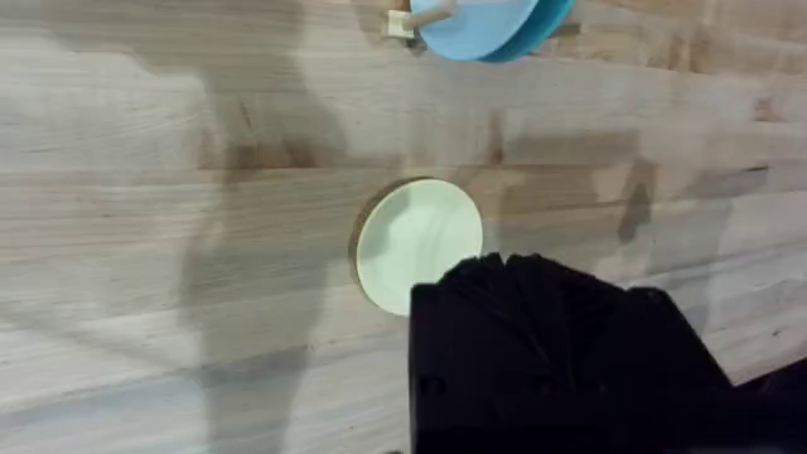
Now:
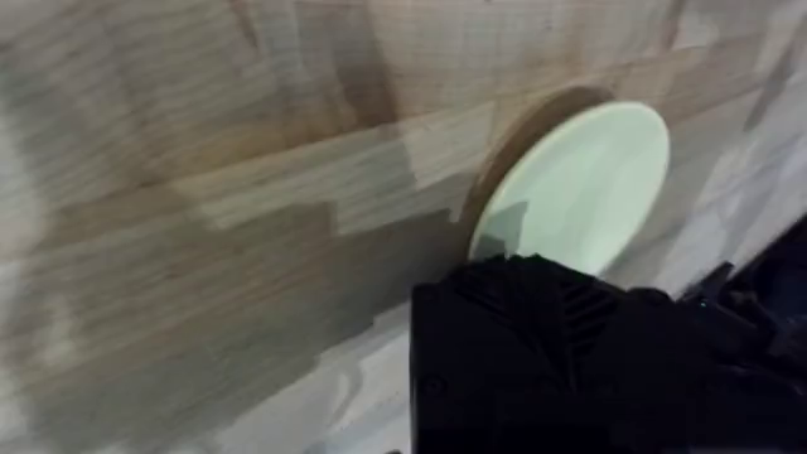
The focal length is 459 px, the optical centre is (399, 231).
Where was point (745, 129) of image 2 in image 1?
[621, 237]
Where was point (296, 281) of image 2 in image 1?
[257, 233]
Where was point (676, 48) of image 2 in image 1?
[505, 163]
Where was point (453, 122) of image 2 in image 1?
[345, 174]
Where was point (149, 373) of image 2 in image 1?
[183, 255]
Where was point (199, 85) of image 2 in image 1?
[228, 135]
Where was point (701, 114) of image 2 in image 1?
[554, 212]
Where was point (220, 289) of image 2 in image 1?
[221, 223]
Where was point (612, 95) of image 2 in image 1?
[457, 181]
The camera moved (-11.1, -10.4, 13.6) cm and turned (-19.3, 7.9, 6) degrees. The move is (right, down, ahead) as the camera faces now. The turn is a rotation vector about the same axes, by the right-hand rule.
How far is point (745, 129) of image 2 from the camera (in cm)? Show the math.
Match in image 1: (621, 237)
Lens distortion: small
Corrected for the turn = (621, 237) rotated by (19.3, -7.9, -6) degrees = (549, 60)
Disparity in x = 549 - 745 = -196 px
Pixels from centre = 549 - 399 = 150 px
Depth = (focal length * move right - pixels from centre * move ahead) / disparity = (459 * (-11.1) - 150 * 13.6) / (-196) = (-5094.9 - 2040) / (-196) = -7134.9 / (-196) = 36.4 cm
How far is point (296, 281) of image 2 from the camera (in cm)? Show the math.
Match in image 1: (257, 233)
Lens distortion: small
Corrected for the turn = (257, 233) rotated by (19.3, -7.9, -6) degrees = (166, 89)
Disparity in y = 89 - 281 = -192 px
Pixels from centre = 89 - 231 = -142 px
Depth = (focal length * move down - pixels from centre * move ahead) / disparity = (459 * (-10.4) - (-142) * 13.6) / (-192) = (-4773.6 - (-1931.2)) / (-192) = -2842.4 / (-192) = 14.8 cm
